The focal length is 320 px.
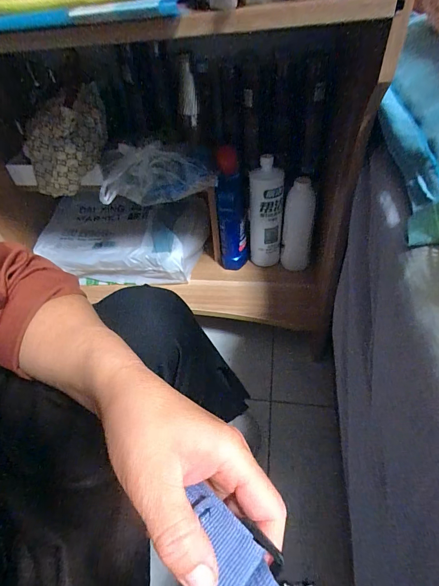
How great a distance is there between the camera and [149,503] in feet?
0.483

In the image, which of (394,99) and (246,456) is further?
(394,99)

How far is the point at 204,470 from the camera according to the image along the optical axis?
16.2 centimetres

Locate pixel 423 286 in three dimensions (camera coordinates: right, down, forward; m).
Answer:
(0.178, -0.006, 0.282)

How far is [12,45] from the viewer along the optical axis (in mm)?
340

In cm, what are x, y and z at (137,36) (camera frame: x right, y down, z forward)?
(-8.4, -26.4, 33.5)

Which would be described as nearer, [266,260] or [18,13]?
[18,13]

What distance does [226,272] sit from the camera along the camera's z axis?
2.736 feet

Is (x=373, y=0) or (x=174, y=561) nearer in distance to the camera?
(x=174, y=561)

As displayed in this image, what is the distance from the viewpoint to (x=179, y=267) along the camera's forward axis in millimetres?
757

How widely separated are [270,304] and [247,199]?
23.9cm

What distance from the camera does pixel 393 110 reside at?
1.309 ft

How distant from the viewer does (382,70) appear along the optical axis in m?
0.365

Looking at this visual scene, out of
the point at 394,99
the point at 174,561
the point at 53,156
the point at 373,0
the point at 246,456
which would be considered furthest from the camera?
the point at 53,156

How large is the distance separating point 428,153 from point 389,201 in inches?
2.39

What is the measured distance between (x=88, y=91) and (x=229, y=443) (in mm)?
707

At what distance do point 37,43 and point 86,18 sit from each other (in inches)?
2.51

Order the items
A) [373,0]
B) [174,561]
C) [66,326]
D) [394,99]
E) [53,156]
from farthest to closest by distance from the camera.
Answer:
[53,156]
[394,99]
[373,0]
[66,326]
[174,561]

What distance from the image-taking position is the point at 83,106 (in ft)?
2.057

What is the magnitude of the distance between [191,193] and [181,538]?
63.1cm

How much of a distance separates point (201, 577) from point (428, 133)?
423 millimetres

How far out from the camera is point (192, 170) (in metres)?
0.659

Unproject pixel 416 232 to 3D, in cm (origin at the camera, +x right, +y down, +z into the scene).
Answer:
(18.5, -5.7, 30.4)
